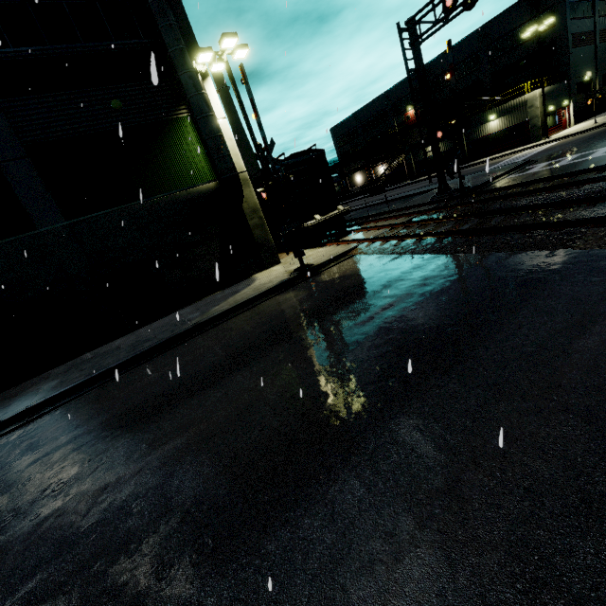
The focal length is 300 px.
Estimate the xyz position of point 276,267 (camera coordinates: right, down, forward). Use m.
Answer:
(-1.36, -1.86, 15.85)

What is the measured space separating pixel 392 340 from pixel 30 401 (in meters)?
10.5

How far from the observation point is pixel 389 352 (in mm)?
5297

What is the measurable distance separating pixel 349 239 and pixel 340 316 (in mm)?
9559

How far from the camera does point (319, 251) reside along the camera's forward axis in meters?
15.9

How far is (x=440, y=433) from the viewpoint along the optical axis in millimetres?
3428

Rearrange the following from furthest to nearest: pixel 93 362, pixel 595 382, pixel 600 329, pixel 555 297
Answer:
pixel 93 362 > pixel 555 297 > pixel 600 329 > pixel 595 382

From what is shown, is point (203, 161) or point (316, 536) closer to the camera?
point (316, 536)

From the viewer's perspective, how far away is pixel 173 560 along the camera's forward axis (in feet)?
10.3

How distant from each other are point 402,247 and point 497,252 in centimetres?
370

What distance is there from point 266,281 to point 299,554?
36.7 feet

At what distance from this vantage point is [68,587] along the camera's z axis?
3.25m

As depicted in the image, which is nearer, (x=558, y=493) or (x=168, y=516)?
(x=558, y=493)

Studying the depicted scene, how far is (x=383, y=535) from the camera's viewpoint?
2664mm

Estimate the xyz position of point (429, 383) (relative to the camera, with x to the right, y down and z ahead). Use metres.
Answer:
(1.77, 1.12, 4.25)

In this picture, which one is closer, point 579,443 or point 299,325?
point 579,443

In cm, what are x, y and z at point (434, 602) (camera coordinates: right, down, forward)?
(93, 213, 215)

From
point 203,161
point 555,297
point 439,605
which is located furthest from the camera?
point 203,161

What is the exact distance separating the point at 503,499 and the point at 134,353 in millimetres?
10172

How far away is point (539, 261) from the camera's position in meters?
6.55

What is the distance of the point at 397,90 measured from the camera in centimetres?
5044

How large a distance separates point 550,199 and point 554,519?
11547 mm

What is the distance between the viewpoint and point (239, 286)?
14.6m
